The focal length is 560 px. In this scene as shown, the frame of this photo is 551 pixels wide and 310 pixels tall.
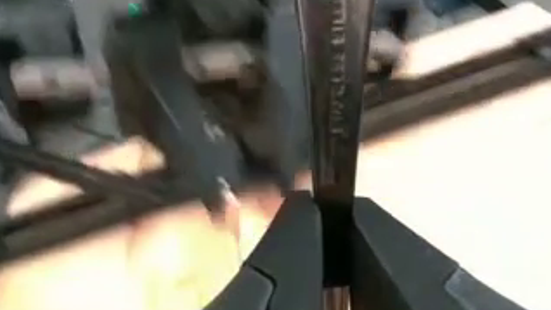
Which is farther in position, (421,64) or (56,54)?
(421,64)

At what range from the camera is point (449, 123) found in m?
0.609

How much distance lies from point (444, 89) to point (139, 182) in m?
0.364

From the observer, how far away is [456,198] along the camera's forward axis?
0.519 meters

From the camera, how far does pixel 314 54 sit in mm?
93

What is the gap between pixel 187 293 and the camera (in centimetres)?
53.5

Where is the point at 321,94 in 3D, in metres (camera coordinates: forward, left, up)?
(0.093, -0.008, 0.010)

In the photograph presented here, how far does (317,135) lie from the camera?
0.095 m

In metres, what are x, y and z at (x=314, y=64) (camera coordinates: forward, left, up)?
(0.093, -0.007, 0.015)

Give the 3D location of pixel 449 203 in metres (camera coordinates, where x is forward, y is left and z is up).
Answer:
(0.518, -0.162, -0.044)

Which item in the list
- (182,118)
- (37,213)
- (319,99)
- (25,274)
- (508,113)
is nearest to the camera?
(319,99)

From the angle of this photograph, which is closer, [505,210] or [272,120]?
[272,120]

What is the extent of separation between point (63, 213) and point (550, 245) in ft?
1.739

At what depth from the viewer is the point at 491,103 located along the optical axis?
613 millimetres

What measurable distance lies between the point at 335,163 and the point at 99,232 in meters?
0.603

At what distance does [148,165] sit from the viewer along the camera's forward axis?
2.396 feet

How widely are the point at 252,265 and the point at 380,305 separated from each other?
1.8cm

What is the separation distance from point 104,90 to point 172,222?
0.398 metres

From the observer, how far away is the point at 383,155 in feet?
1.976

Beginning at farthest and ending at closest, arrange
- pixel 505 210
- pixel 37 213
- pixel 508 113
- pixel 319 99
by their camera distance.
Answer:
pixel 37 213
pixel 508 113
pixel 505 210
pixel 319 99

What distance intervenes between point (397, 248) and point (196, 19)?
18.4cm

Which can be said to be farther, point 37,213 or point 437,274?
point 37,213

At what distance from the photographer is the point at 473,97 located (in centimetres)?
62.1
